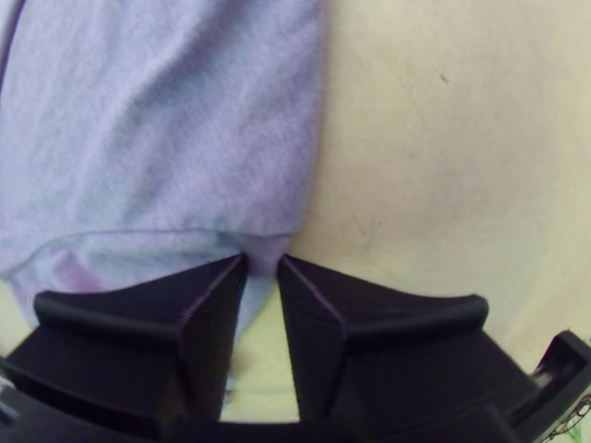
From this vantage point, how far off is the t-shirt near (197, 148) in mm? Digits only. 94
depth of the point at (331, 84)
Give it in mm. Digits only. 89
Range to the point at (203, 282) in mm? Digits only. 68
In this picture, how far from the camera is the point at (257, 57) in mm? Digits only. 81
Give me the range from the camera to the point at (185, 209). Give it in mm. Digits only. 101
